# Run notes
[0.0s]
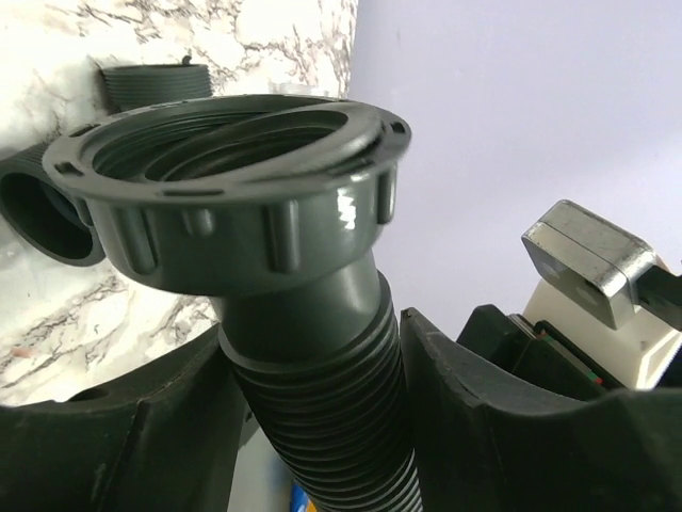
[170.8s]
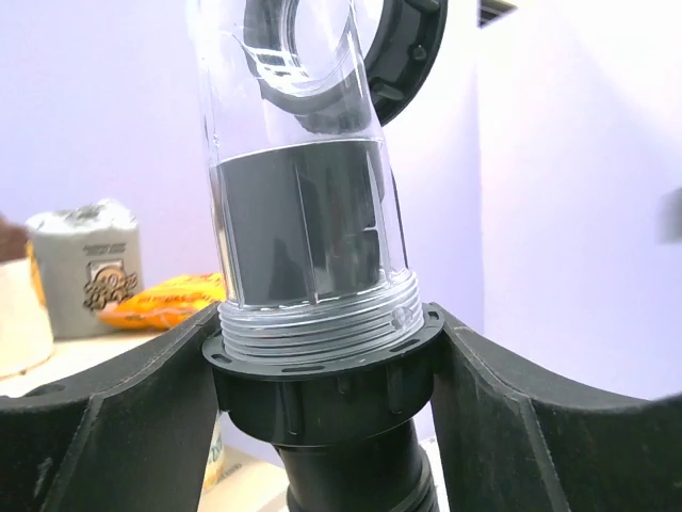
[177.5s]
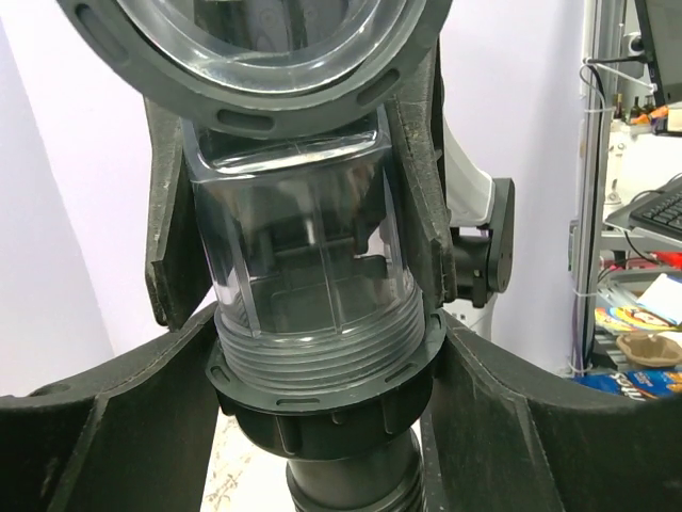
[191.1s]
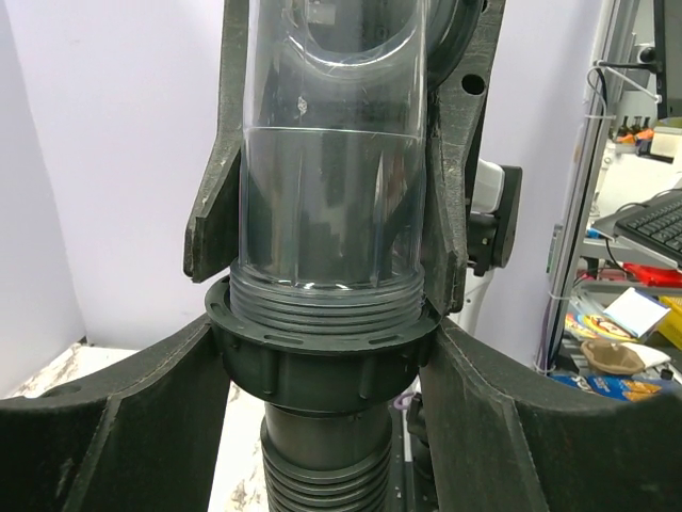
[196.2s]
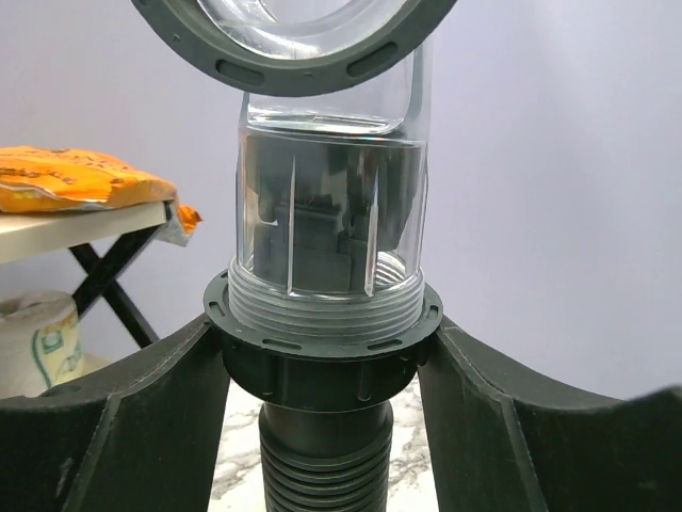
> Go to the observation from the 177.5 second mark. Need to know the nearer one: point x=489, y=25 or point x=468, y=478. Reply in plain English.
The nearer to the camera, of point x=489, y=25 and point x=468, y=478, is point x=468, y=478.
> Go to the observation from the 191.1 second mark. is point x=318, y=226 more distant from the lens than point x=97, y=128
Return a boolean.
false
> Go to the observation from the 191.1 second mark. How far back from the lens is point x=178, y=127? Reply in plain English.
Point x=178, y=127 lies at roughly 783 millimeters from the camera.
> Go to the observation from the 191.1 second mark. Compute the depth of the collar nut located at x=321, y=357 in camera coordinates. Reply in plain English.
The collar nut located at x=321, y=357 has a depth from the camera of 95 millimeters.
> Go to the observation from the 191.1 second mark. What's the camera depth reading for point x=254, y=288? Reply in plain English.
The distance from the camera to point x=254, y=288 is 100 millimeters.
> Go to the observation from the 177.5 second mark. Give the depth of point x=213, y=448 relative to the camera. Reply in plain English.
The range from the camera to point x=213, y=448 is 774 millimeters.
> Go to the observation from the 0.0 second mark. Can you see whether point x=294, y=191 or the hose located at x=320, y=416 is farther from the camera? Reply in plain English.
Between point x=294, y=191 and the hose located at x=320, y=416, the one lying at greater depth is the hose located at x=320, y=416.
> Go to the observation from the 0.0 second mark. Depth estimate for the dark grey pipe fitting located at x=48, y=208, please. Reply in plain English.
The depth at the dark grey pipe fitting located at x=48, y=208 is 207 millimeters.
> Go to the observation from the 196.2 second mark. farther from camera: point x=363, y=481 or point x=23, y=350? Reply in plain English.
Of point x=363, y=481 and point x=23, y=350, the camera is farther from point x=23, y=350.
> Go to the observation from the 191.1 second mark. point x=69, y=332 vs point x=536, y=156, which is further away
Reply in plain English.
Comparing point x=536, y=156 and point x=69, y=332, the more distant object is point x=69, y=332.
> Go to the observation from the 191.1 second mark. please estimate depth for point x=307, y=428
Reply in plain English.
Point x=307, y=428 is at a depth of 111 millimeters.
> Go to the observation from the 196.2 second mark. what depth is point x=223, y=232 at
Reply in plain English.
The camera is separated from point x=223, y=232 by 759 millimeters.
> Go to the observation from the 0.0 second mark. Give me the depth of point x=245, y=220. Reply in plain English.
Point x=245, y=220 appears at a camera distance of 65 millimeters.
